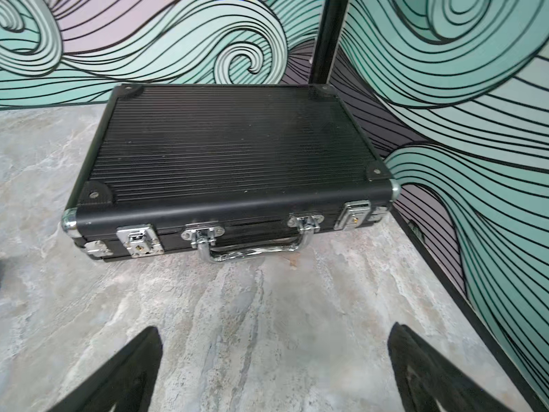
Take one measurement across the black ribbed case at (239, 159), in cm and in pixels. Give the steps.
Actual size ~ 29.9 cm
Opposite edges: (78, 176), (372, 146)
Apparent size = sqrt((372 - 78)**2 + (176 - 146)**2) = 296 px
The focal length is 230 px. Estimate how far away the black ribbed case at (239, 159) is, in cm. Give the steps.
Depth = focal length * actual size / apparent size = 230 * 29.9 / 296 = 23.2 cm
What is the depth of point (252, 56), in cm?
44.9
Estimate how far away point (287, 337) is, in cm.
20.3
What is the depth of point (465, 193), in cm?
27.2
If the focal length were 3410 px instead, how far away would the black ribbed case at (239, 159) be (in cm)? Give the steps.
Depth = focal length * actual size / apparent size = 3410 * 29.9 / 296 = 344.5 cm
